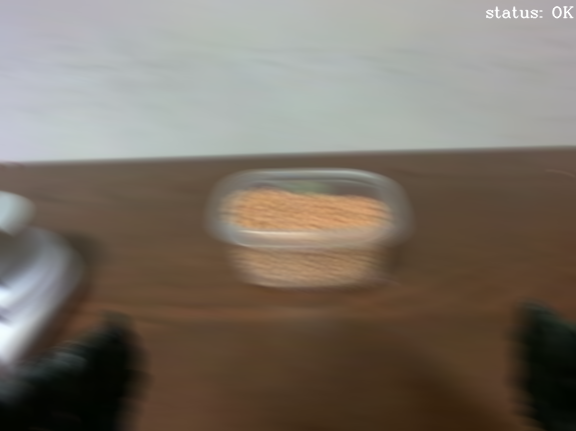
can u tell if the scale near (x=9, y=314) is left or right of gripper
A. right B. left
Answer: B
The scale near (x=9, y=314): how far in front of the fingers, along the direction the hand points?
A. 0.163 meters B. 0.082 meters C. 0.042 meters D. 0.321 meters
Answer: A
